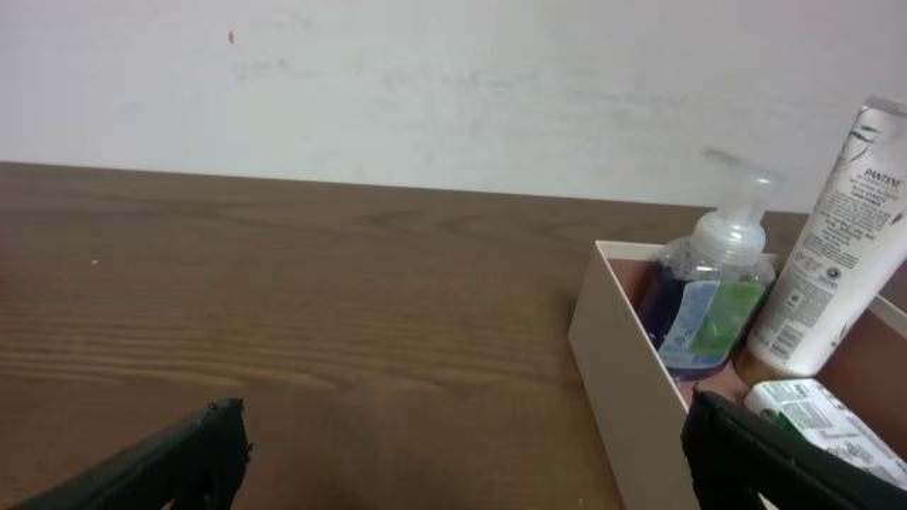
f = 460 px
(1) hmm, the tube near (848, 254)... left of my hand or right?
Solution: right
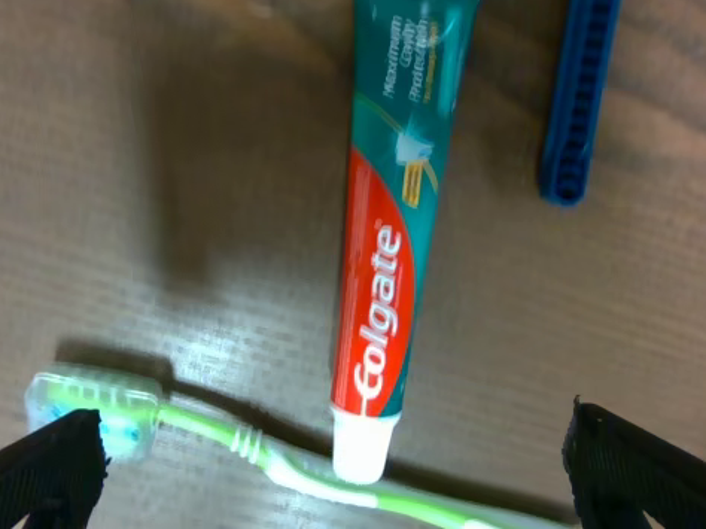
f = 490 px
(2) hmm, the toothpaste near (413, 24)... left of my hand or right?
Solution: right
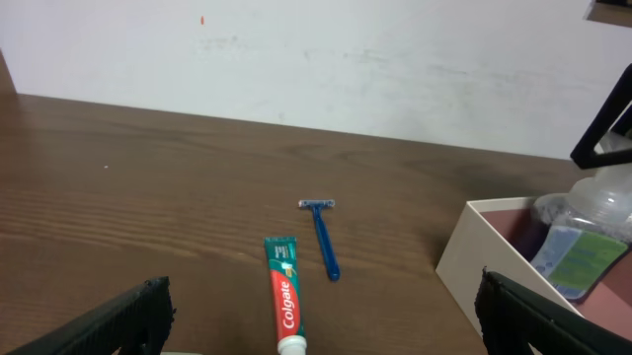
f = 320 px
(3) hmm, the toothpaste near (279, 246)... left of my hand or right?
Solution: left
